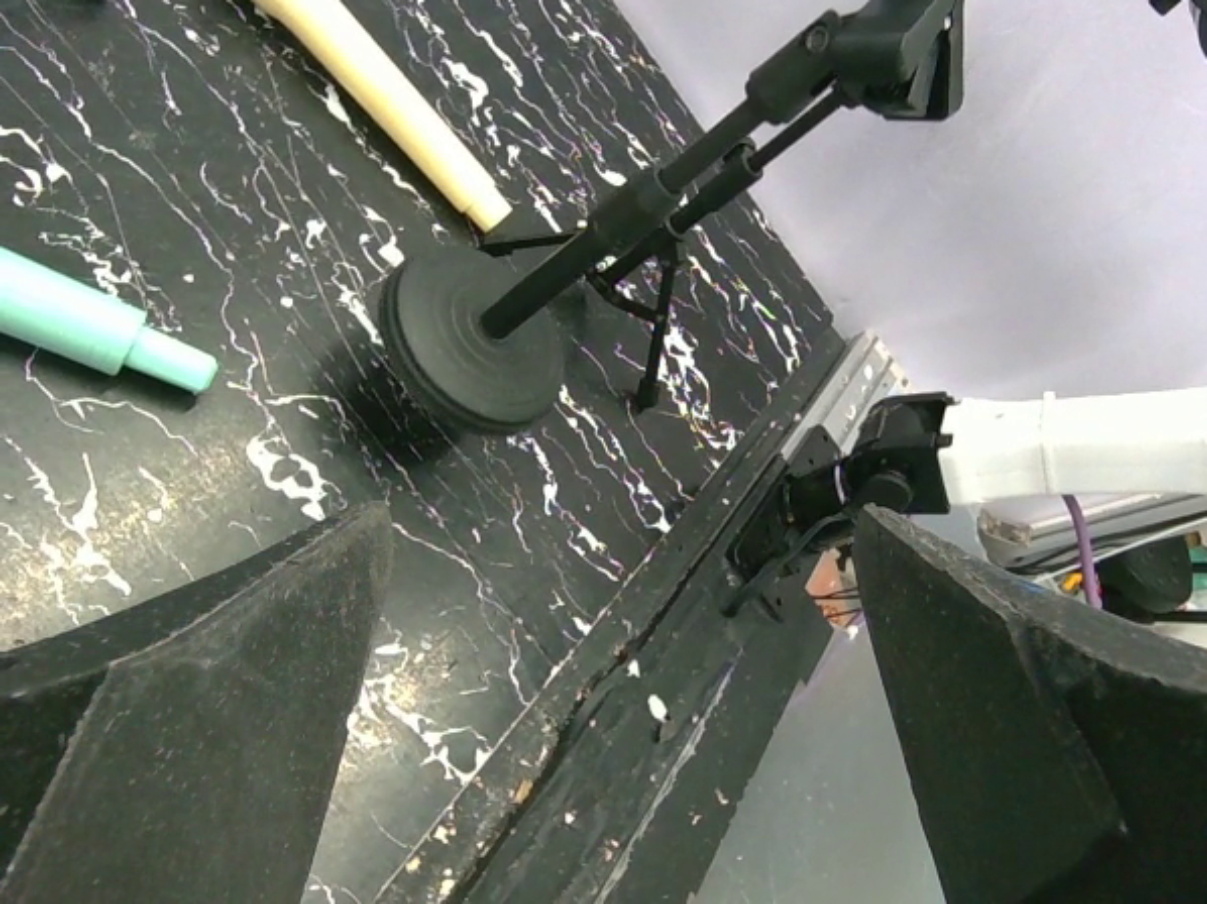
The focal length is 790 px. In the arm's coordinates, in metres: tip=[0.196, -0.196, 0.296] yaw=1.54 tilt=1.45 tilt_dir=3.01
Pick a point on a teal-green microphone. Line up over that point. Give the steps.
Teal-green microphone: at (55, 313)
Going straight down, the gripper lands at: (206, 723)
Gap right in the image ≈ -0.108 m
Gap up in the image ≈ 0.146 m
Image right, in the arm's axes = (cos(yaw), sin(yaw)) = (cos(1.54), sin(1.54)) = (0.031, 1.000)
Image up, in the arm's axes = (-sin(yaw), cos(yaw)) = (-1.000, 0.031)
Move = gap right × image right + gap up × image up = -0.108 × (0.031, 1.000) + 0.146 × (-1.000, 0.031) = (-0.149, -0.103) m
Target = tip + move = (0.196, -0.196) + (-0.149, -0.103) = (0.047, -0.299) m
Distance to move = √((-0.149)² + (-0.103)²) = 0.181 m
Lined up to begin with (within 0.02 m)? 0.181 ≥ 0.02, so no
